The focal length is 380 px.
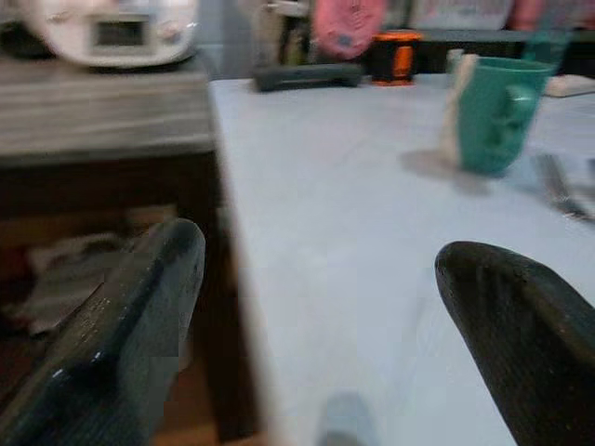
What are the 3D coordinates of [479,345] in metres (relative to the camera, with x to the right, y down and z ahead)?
(0.039, 0.027, 0.084)

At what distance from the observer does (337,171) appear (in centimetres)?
34.7

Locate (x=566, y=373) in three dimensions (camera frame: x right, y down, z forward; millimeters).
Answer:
(42, 24, 60)

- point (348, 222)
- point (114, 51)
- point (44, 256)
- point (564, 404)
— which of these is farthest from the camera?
point (44, 256)

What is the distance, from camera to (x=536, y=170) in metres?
0.36

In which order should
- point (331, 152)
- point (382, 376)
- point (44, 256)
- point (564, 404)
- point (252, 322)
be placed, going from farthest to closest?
1. point (44, 256)
2. point (331, 152)
3. point (252, 322)
4. point (382, 376)
5. point (564, 404)

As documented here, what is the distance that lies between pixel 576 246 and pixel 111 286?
0.943ft

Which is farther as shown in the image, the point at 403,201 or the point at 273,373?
the point at 403,201

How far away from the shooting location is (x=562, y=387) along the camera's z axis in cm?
6.1

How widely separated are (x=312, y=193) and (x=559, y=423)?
0.26 meters

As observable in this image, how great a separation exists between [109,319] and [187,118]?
44.8cm

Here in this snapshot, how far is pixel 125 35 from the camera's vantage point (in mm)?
682

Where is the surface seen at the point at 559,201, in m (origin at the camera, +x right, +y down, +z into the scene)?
(0.207, -0.018, 0.304)

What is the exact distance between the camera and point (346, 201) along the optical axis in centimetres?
29.9

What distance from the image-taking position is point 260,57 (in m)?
0.99

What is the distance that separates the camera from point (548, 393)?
0.06m

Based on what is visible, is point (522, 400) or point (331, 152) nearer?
point (522, 400)

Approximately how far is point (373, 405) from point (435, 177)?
0.24 meters

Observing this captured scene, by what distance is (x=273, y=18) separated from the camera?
2.607 feet

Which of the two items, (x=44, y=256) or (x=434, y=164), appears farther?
(x=44, y=256)

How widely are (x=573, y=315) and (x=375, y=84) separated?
67.9cm

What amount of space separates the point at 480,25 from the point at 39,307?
1.10 metres

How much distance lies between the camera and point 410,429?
0.14m
